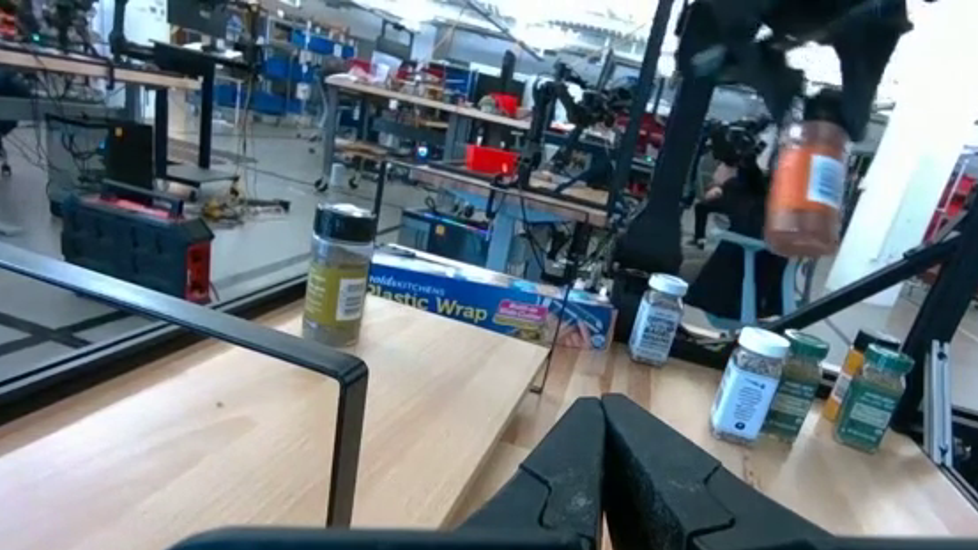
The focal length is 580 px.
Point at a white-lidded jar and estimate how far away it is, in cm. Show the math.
Pixel: (752, 377)
Edge pixels: (727, 439), (770, 330)
Size in the image = √((770 - 727)² + (439 - 330)²) = 117 px
True size ≈ 11.2 cm
Depth = focal length · true size / size in the image = 580 · 11.2 / 117 = 55.5 cm
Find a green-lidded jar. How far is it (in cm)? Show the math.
Pixel: (878, 388)
Edge pixels: (851, 446), (893, 351)
Size in the image = √((893 - 851)² + (446 - 351)²) = 104 px
True size ≈ 11.1 cm
Depth = focal length · true size / size in the image = 580 · 11.1 / 104 = 61.9 cm
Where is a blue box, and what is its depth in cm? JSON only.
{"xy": [511, 306], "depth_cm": 68.0}
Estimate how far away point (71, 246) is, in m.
2.050
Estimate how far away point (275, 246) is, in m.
3.030
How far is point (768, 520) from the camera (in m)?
0.060
